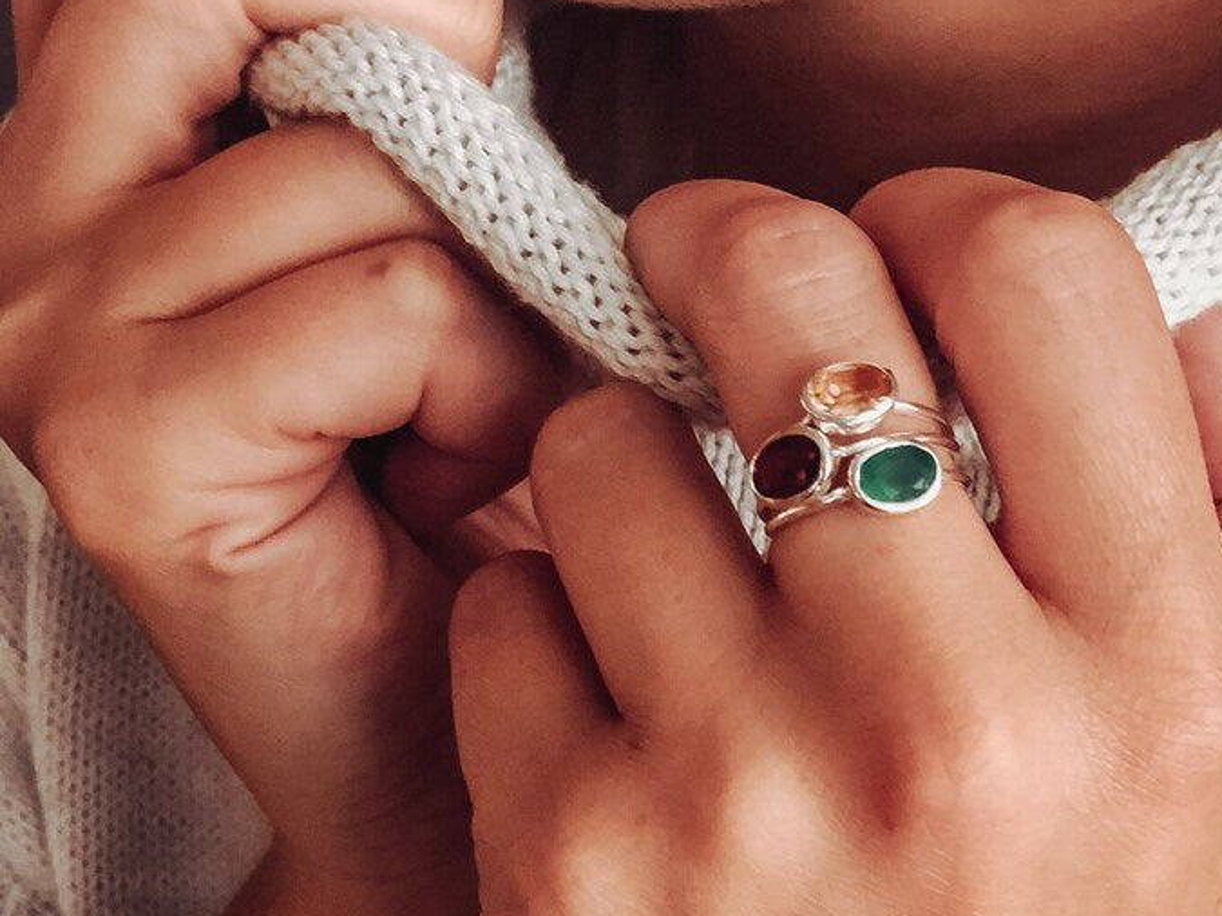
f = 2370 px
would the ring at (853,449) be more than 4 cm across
No.

